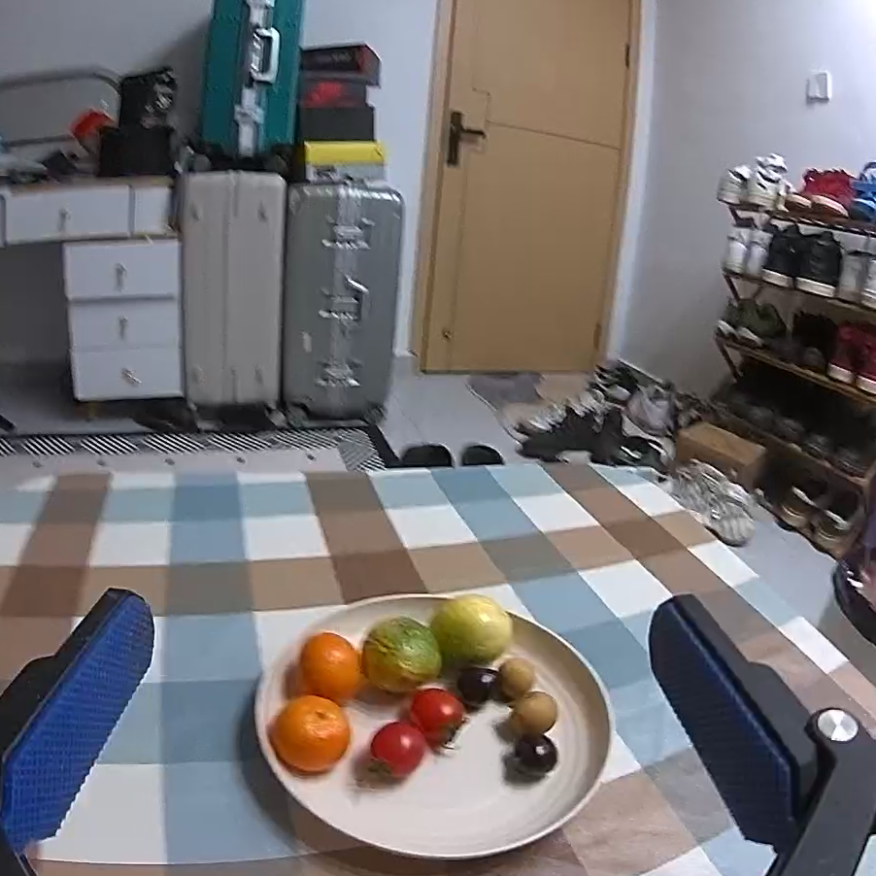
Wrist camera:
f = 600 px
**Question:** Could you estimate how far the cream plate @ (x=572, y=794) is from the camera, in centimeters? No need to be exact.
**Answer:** 26 centimeters.

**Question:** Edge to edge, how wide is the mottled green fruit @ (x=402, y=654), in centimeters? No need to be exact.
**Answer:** 5 centimeters.

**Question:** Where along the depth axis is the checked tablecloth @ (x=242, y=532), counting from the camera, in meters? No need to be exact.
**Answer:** 0.50 meters.

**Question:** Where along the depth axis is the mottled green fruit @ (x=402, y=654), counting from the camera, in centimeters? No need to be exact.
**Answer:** 32 centimeters.

